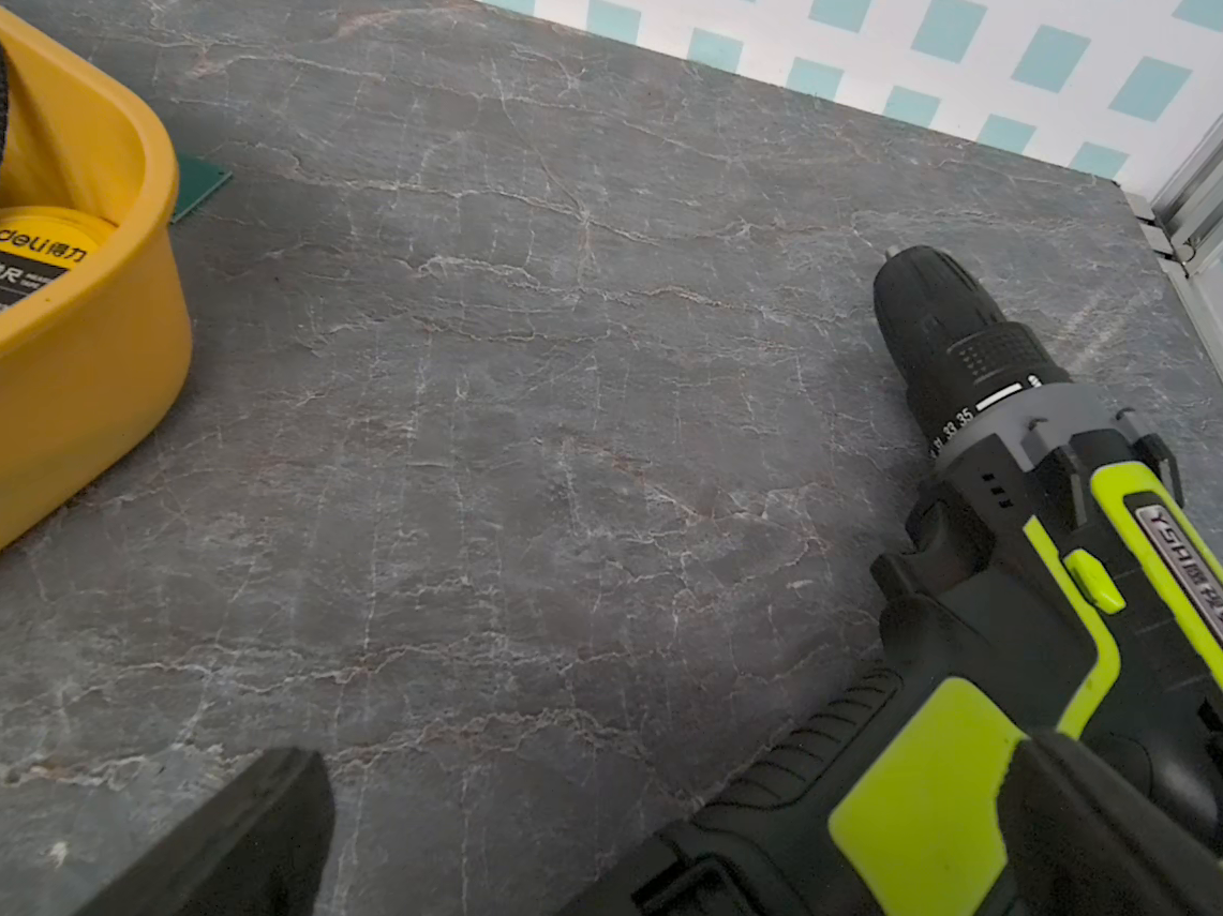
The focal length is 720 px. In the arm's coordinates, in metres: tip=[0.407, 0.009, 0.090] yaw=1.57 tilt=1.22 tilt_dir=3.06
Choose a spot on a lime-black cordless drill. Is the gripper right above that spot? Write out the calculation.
Lime-black cordless drill: pixel (1045, 569)
Where the gripper would land: (624, 865)
Gap right in the image ~ 0.101 m
Gap up in the image ~ 0.064 m
Image right, in the arm's axes = (cos(yaw), sin(yaw)) = (cos(1.57), sin(1.57)) = (0.001, 1.000)
Image up, in the arm's axes = (-sin(yaw), cos(yaw)) = (-1.000, 0.001)
Move = gap right * image right + gap up * image up = 0.101 * (0.001, 1.000) + 0.064 * (-1.000, 0.001) = (-0.064, 0.101) m
Target = tip + move = (0.407, 0.009) + (-0.064, 0.101) = (0.343, 0.110) m
Distance to move = sqrt((-0.064)**2 + 0.101**2) = 0.120 m
Lined up (within 0.02 m)? 0.120 >= 0.02, so no
